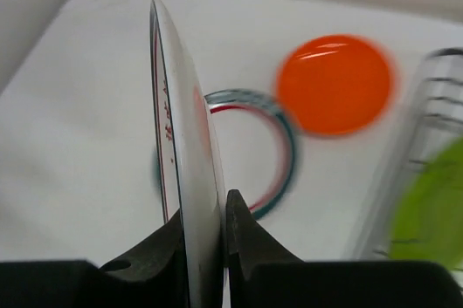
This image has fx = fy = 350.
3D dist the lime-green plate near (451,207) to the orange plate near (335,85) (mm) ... 225
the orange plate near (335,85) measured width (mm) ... 137
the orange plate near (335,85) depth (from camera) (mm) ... 454
